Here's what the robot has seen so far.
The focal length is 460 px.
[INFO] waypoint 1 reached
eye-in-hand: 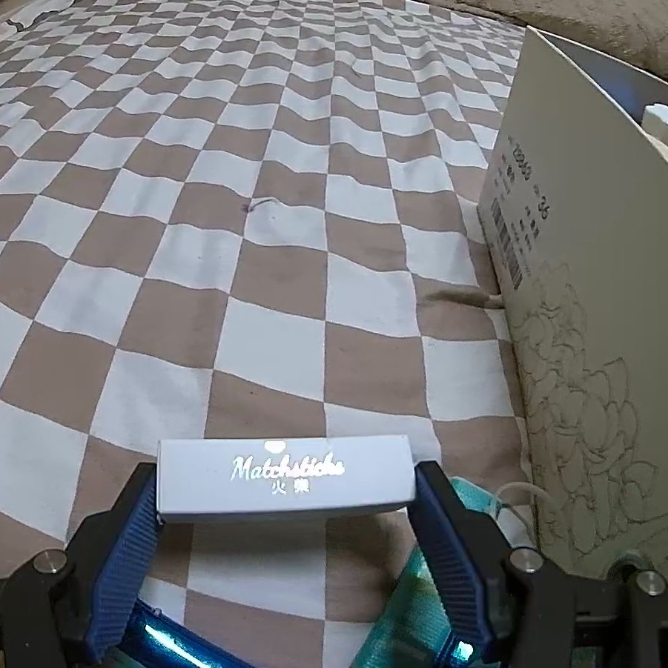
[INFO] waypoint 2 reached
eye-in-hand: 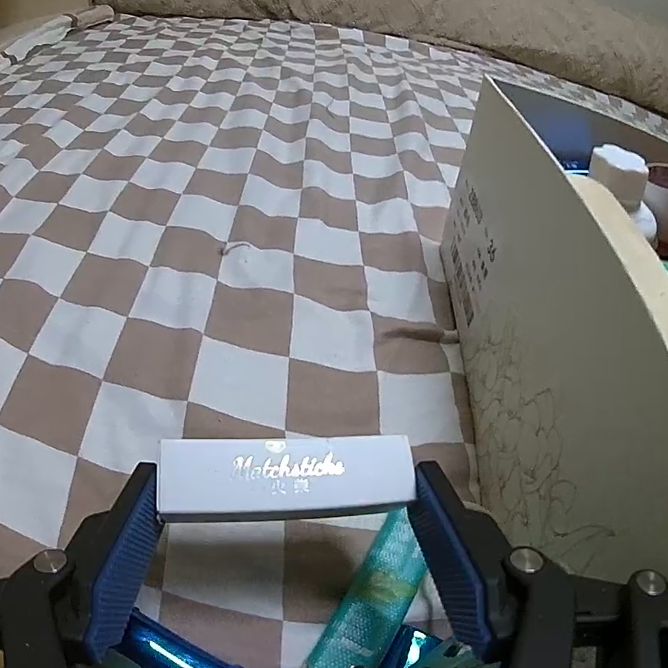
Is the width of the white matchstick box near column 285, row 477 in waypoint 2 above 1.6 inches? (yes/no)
no
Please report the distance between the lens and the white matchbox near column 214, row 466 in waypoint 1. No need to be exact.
About 4 inches.
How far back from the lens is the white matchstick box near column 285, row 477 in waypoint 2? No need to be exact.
4 inches from the camera.
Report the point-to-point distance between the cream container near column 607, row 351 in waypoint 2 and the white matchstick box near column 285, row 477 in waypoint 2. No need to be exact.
roughly 3 inches
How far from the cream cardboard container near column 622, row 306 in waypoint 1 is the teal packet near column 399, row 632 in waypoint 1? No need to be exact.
Around 4 inches, point to point.
